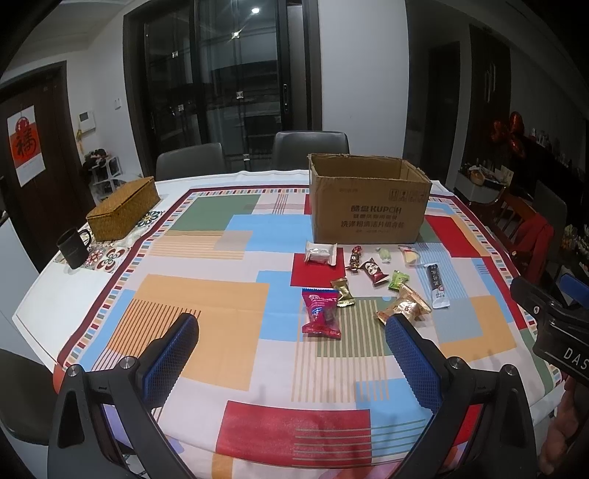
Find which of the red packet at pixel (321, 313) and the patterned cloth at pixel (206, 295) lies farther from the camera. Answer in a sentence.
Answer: Seen from the camera, of the red packet at pixel (321, 313) and the patterned cloth at pixel (206, 295) the further one is the patterned cloth.
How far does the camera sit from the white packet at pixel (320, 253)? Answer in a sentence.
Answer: Along the camera's viewing axis, the white packet at pixel (320, 253) is 40.4cm out.
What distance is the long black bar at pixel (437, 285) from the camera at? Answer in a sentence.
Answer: The camera is separated from the long black bar at pixel (437, 285) by 33.4cm.
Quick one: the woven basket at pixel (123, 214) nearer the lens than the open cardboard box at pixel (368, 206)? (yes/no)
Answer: No
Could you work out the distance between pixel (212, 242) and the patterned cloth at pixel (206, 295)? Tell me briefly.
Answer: Straight-line distance, pixel (212, 242) to the patterned cloth at pixel (206, 295): 15.4cm.
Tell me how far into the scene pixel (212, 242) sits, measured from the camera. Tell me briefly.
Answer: Pixel (212, 242) lies at roughly 48.2cm from the camera.
